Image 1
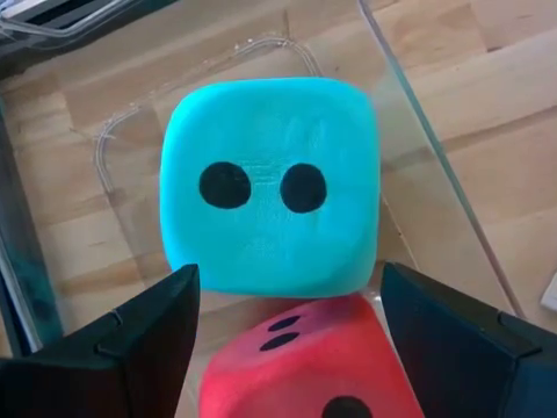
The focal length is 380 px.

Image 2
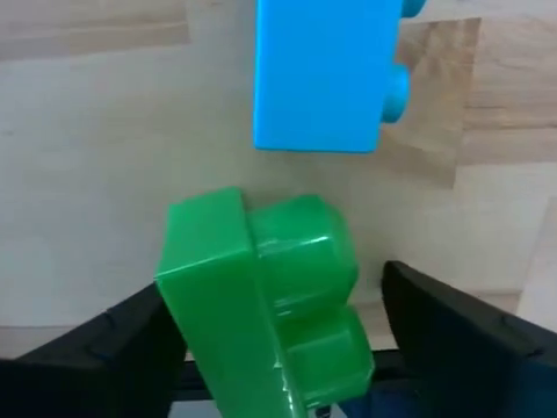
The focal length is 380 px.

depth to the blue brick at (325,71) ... 51 mm
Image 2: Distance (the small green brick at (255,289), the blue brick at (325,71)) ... 41 mm
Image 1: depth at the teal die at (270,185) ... 131 mm
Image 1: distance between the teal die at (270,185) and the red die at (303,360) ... 62 mm
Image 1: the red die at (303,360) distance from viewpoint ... 131 mm
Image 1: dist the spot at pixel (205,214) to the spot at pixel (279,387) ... 65 mm
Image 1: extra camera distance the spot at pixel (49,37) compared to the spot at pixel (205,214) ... 93 mm
